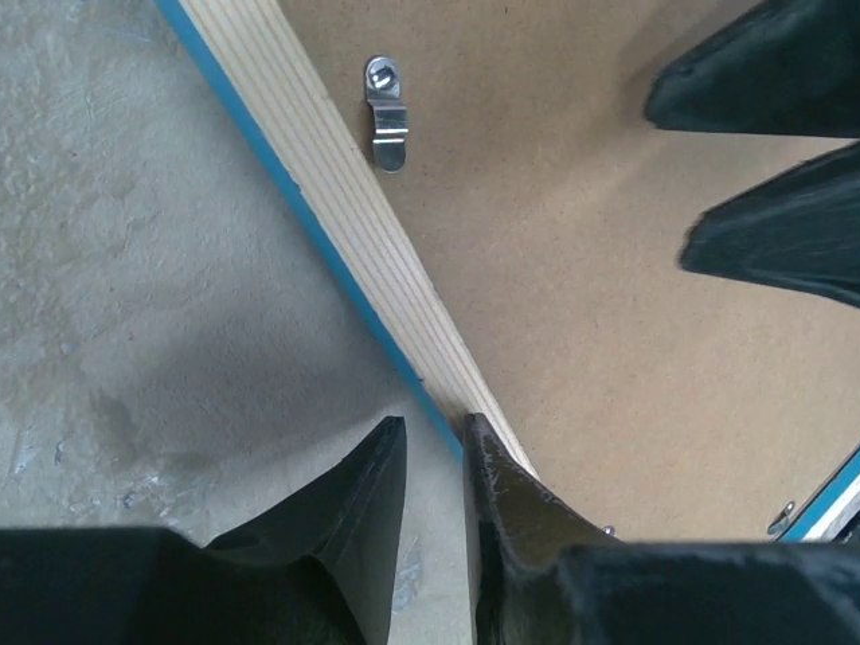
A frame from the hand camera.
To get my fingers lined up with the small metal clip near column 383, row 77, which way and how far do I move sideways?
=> Left 9 mm.
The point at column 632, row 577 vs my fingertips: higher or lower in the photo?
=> Lower.
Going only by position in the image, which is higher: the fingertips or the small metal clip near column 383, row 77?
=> The small metal clip near column 383, row 77.
